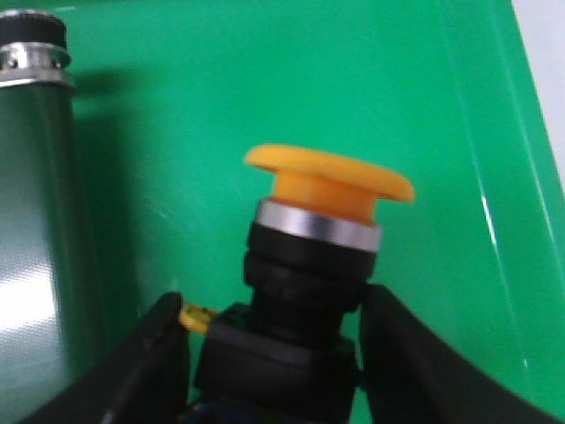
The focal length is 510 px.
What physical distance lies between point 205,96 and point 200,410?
7.15 inches

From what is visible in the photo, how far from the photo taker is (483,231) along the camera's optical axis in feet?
0.877

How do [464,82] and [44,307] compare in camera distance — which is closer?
[44,307]

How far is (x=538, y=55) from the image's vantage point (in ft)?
0.930

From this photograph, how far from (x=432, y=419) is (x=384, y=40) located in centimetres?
23.8

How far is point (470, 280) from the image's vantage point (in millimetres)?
262

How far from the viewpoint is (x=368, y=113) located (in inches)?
10.48

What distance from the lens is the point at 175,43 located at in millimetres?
256

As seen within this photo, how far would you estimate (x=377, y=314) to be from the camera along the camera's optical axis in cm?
10.1

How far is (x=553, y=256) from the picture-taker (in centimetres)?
24.4

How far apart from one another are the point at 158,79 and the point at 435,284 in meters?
0.170

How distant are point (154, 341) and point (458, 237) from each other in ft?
0.676

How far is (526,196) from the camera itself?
252mm

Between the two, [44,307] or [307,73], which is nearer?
[44,307]

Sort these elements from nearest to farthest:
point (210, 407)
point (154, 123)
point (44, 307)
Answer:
point (210, 407), point (44, 307), point (154, 123)

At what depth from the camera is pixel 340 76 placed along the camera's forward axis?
0.876 ft

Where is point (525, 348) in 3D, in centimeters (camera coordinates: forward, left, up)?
(25.9, -11.9, -6.7)

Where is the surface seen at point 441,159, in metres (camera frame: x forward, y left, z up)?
(0.269, -0.083, 0.027)

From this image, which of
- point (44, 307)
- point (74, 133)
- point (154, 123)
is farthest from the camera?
point (154, 123)

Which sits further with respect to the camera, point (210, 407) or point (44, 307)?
point (44, 307)

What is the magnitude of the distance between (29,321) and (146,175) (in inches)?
3.64

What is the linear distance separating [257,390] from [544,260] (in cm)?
19.7

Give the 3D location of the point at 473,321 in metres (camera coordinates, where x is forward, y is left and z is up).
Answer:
(0.259, -0.094, -0.054)
